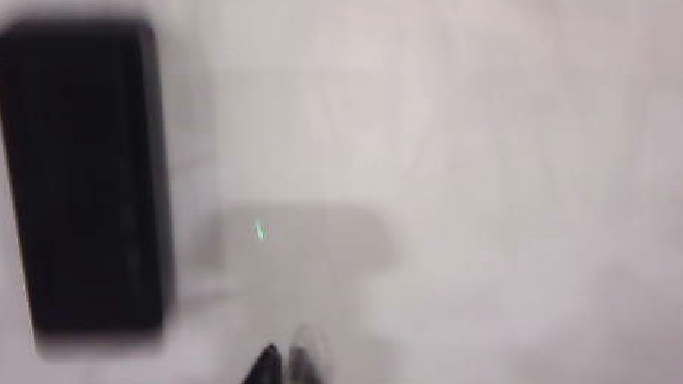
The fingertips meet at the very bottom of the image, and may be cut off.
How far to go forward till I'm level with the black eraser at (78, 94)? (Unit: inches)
5.0 inches
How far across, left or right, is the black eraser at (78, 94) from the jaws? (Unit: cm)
7.9 centimeters left
